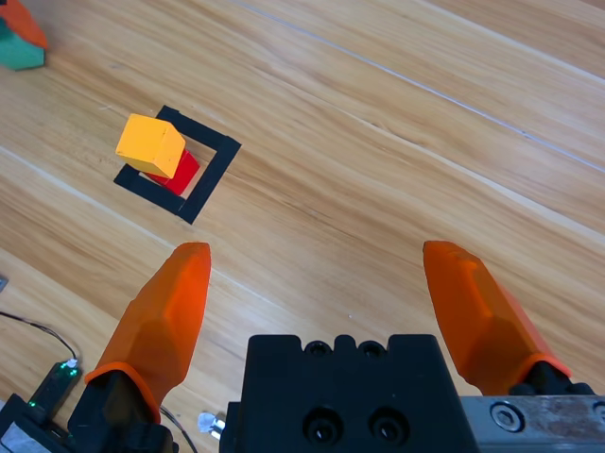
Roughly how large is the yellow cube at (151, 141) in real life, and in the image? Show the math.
Real size ≈ 5.0 cm
Endpoints: (141, 171), (160, 120)
Apparent size = sqrt((160 - 141)^2 + (171 - 120)^2) = 54 px
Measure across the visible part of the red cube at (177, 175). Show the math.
Real size ≈ 4.4 cm
Endpoints: (162, 185), (197, 162)
Apparent size = sqrt((197 - 162)^2 + (185 - 162)^2) = 42 px
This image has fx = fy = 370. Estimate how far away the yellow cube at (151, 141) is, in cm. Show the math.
Depth = focal length * real size / apparent size = 370 * 5.0 / 54 = 34.3 cm
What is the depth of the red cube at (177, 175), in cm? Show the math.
Depth = focal length * real size / apparent size = 370 * 4.4 / 42 = 38.8 cm
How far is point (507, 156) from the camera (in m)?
0.39
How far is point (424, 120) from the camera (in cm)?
39.9
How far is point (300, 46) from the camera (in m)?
0.42
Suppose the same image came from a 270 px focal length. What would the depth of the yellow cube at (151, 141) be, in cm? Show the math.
Depth = focal length * real size / apparent size = 270 * 5.0 / 54 = 25.0 cm
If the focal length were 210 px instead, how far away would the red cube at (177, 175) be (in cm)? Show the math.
Depth = focal length * real size / apparent size = 210 * 4.4 / 42 = 22.0 cm
